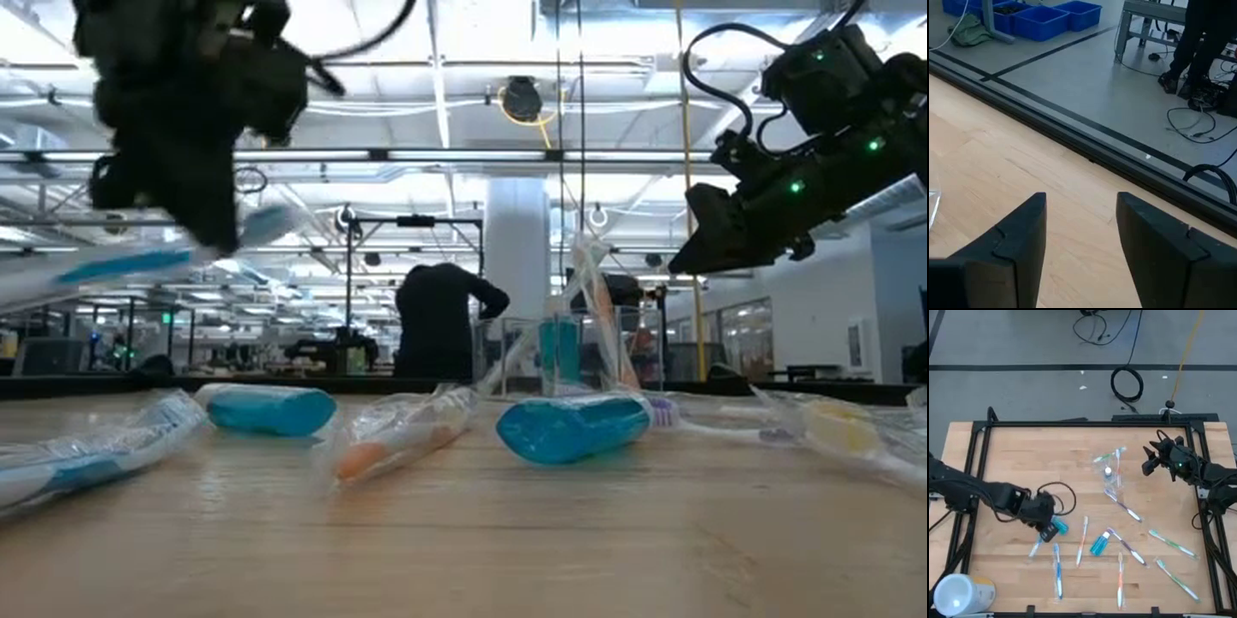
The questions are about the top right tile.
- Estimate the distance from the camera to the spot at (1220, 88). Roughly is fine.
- 2.2 m
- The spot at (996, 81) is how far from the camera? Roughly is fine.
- 2.2 m
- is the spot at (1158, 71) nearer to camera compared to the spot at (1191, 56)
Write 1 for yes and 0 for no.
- 0
